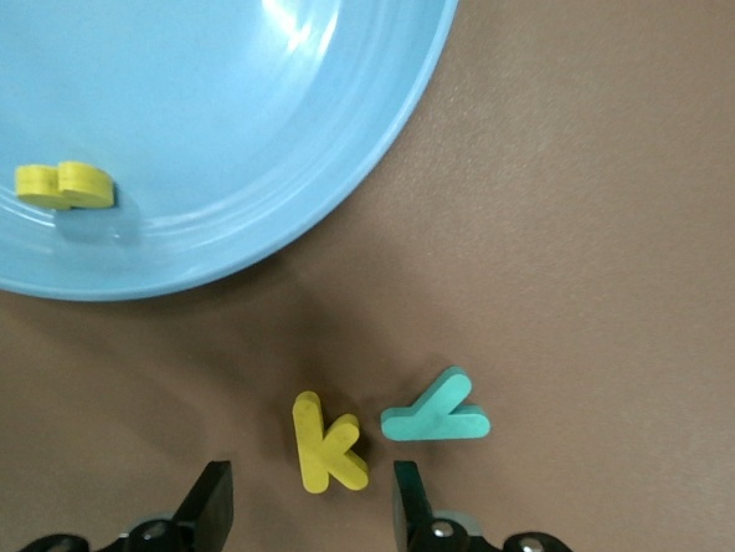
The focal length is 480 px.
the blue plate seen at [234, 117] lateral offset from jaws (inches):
left 0.8
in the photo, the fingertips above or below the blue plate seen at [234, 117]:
below
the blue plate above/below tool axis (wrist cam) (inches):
up 4.7
